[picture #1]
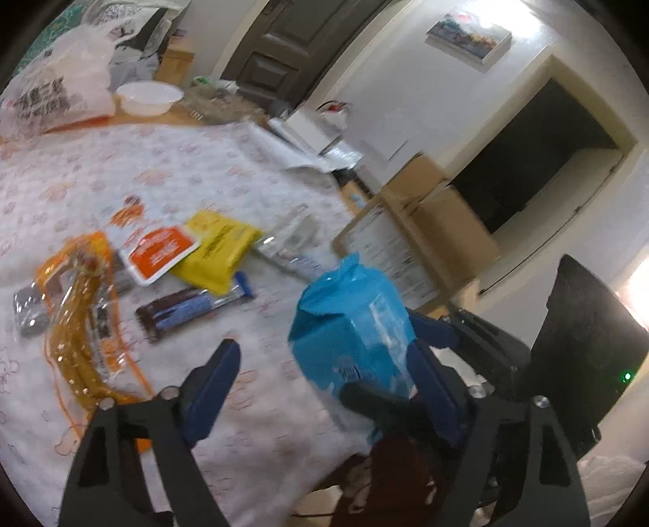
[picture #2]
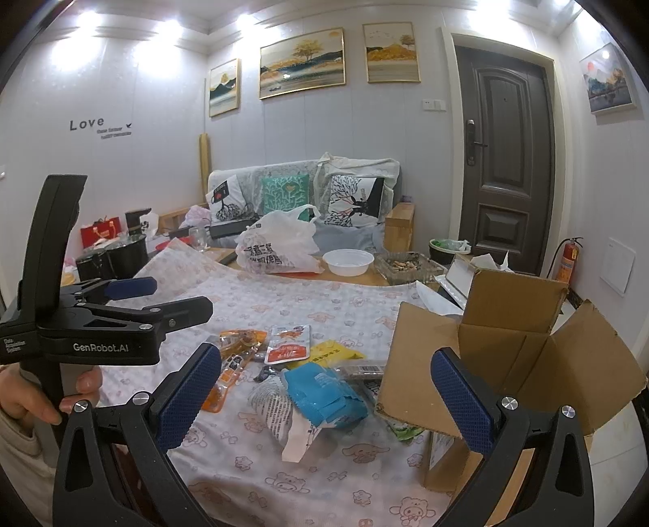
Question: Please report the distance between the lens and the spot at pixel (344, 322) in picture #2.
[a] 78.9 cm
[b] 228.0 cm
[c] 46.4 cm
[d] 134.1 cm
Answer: [c] 46.4 cm

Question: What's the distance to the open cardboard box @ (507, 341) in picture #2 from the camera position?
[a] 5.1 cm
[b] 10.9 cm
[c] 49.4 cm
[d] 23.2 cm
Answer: [d] 23.2 cm

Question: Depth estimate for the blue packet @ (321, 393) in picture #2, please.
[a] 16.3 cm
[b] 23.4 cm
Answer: [b] 23.4 cm

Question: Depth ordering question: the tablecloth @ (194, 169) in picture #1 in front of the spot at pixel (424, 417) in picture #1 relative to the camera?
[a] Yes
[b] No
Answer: [b] No

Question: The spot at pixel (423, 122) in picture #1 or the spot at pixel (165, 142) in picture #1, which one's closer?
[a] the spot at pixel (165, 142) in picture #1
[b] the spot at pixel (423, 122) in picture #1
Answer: [a] the spot at pixel (165, 142) in picture #1

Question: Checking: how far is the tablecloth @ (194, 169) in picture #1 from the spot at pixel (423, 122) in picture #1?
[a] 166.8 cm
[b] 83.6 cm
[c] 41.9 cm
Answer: [a] 166.8 cm

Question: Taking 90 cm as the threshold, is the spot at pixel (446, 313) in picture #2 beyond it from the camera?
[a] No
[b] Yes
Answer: [a] No

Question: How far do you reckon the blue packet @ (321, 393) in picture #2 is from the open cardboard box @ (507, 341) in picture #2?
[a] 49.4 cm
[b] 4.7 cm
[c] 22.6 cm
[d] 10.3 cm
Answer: [c] 22.6 cm

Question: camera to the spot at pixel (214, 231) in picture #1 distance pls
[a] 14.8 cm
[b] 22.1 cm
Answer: [b] 22.1 cm

